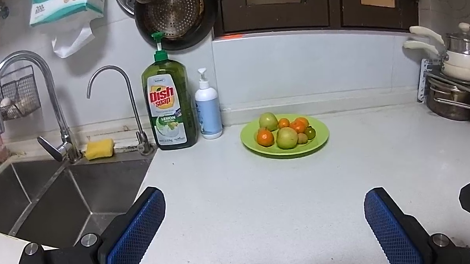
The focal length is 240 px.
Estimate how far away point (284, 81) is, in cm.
70.4
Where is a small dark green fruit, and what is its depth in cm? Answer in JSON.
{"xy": [310, 132], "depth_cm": 58.5}
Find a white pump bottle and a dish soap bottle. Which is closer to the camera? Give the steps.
White pump bottle: pixel (207, 109), depth ≈ 60.1 cm
Dish soap bottle: pixel (168, 101), depth ≈ 54.1 cm
Compare the depths: 54.1 < 60.1
Answer: dish soap bottle
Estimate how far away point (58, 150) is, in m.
0.50
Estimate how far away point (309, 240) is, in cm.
31.6
